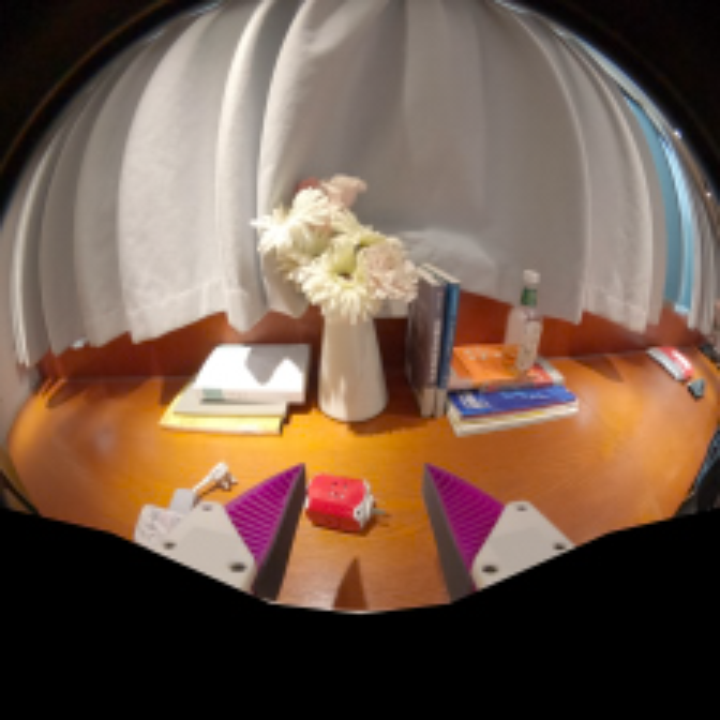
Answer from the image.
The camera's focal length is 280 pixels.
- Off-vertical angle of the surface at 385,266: 40°
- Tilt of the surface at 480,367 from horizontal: 1°
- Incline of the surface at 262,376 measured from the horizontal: 9°
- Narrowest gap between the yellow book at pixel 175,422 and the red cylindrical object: 16 cm
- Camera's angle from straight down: 61°
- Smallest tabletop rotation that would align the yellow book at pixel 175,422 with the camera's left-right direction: 1°
